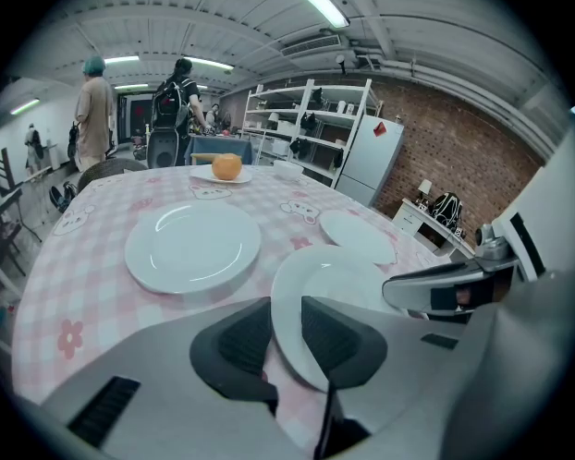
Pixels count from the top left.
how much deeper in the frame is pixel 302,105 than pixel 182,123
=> 92.3 centimeters
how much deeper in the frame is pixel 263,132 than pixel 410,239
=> 242.1 centimeters
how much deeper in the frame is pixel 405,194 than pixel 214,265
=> 165.2 centimeters
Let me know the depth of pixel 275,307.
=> 10.5 centimeters
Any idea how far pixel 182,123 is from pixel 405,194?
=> 295.2 centimeters
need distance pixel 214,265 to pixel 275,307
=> 6.9 centimeters
